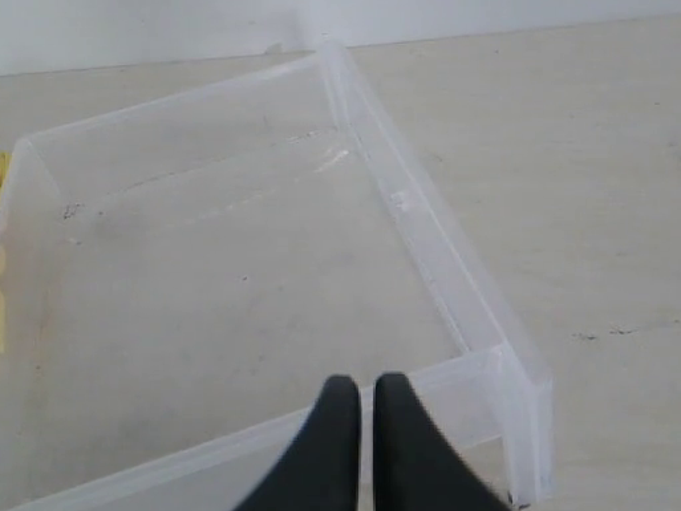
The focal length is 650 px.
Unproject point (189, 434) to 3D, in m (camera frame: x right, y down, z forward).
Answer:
(-0.073, 0.087, 0.324)

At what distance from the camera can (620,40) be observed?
56.8 centimetres

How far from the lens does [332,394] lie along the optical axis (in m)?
0.107

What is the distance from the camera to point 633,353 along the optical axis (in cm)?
31.4

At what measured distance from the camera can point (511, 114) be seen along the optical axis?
19.87 inches

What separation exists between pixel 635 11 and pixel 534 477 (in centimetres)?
48.8

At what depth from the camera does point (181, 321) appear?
15.25 inches

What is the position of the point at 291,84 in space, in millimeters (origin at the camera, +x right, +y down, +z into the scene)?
(-37, -129, 493)

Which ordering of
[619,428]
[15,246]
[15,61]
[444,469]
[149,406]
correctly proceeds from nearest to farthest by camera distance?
[444,469] → [619,428] → [149,406] → [15,246] → [15,61]

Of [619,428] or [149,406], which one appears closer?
[619,428]

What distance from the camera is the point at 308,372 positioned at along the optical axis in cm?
34.0

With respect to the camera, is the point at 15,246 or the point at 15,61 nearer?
the point at 15,246

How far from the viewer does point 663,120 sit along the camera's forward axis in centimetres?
46.2

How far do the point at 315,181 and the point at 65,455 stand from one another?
0.799 feet

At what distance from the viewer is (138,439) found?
32.7 centimetres

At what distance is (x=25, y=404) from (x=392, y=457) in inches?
12.90

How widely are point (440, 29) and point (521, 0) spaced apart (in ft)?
0.260

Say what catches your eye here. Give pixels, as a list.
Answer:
- clear box (214, 274)
